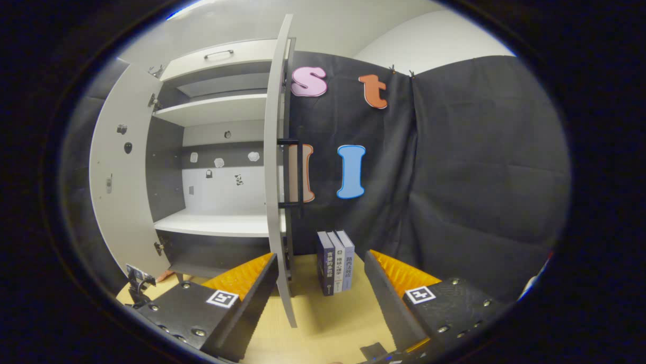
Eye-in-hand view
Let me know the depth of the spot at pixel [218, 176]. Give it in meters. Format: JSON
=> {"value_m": 0.629}
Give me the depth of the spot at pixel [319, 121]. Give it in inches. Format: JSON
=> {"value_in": 30.9}
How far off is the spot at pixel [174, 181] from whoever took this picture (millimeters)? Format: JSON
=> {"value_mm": 528}
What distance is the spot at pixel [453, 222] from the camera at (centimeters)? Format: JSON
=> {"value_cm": 62.2}
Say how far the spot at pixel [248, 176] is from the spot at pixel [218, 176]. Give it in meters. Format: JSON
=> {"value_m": 0.140}
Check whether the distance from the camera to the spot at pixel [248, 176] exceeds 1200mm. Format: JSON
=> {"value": false}
